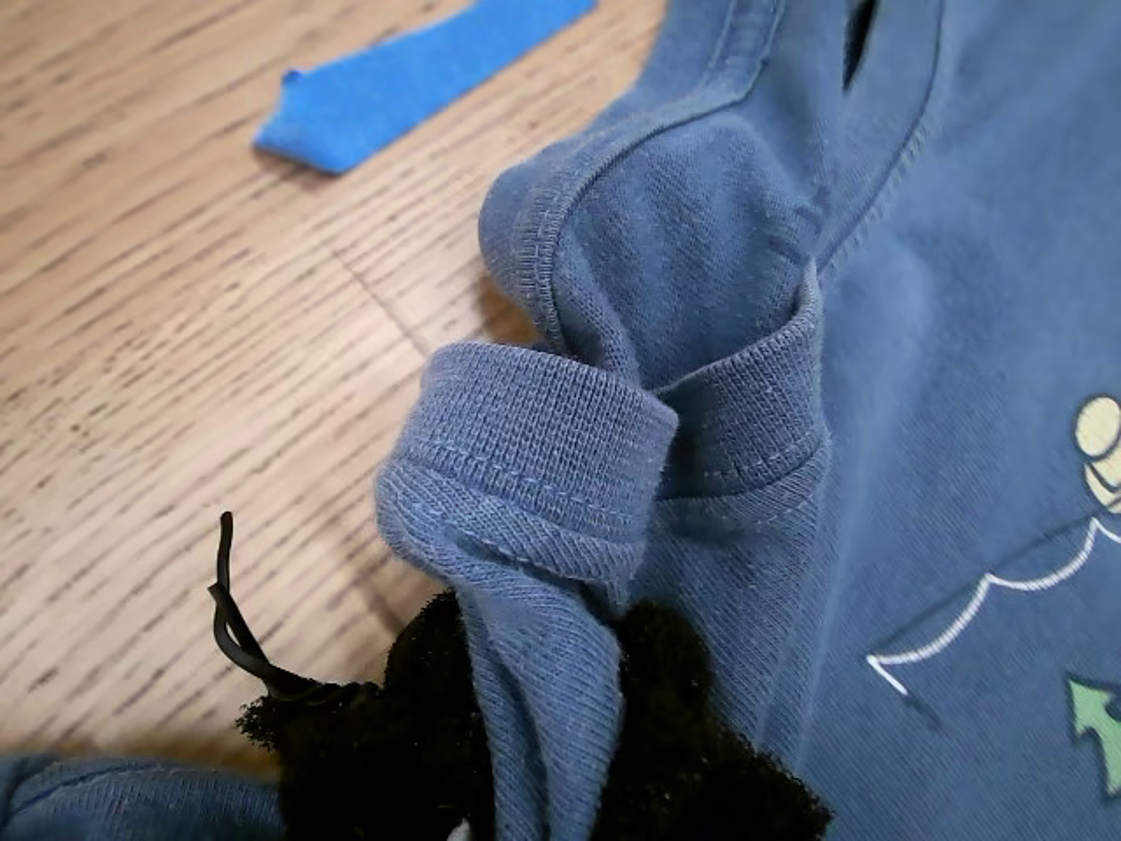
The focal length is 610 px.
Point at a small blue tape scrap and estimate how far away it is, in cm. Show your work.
Location: (423, 79)
Endpoints: (255, 144), (559, 31)
Size in the image = √((559 − 255)² + (144 − 31)²) = 324 px
Actual size ≈ 5.8 cm
Distance = focal length × actual size / size in the image = 610 × 5.8 / 324 = 10.9 cm
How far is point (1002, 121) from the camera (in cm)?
11.3
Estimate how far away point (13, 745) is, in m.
0.076
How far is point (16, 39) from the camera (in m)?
0.101
